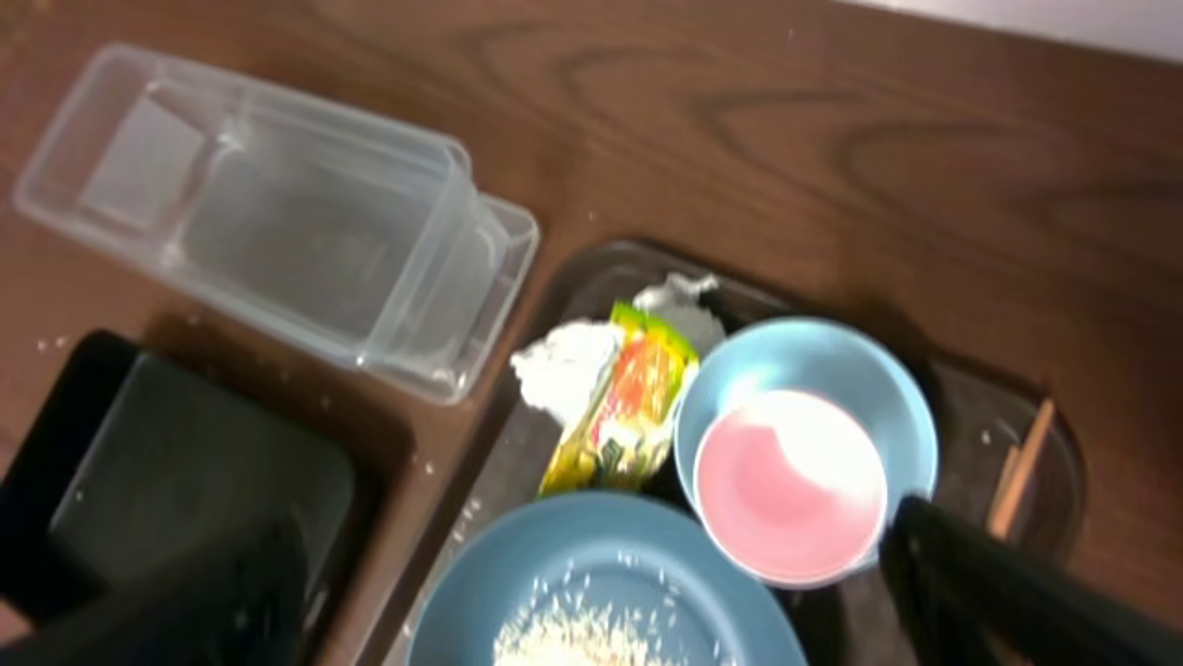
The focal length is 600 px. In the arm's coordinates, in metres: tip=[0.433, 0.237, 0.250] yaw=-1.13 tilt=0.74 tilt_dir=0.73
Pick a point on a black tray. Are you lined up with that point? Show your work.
Black tray: at (984, 406)
Where the gripper would land if lowered straight down: (691, 518)
Error right in the image ~ 0.146 m
Error up in the image ~ 0.056 m
Image right, in the arm's axes = (cos(yaw), sin(yaw)) = (cos(-1.13), sin(-1.13)) = (0.427, -0.904)
Image up, in the arm's axes = (-sin(yaw), cos(yaw)) = (0.904, 0.427)
Move = error right * image right + error up * image up = 0.146 * (0.427, -0.904) + 0.056 * (0.904, 0.427) = (0.113, -0.108) m
Target = tip + move = (0.433, 0.237) + (0.113, -0.108) = (0.546, 0.129) m
Length of the move = sqrt(0.113**2 + (-0.108)**2) = 0.156 m
Lined up (within 0.02 m)? 0.156 >= 0.02, so no
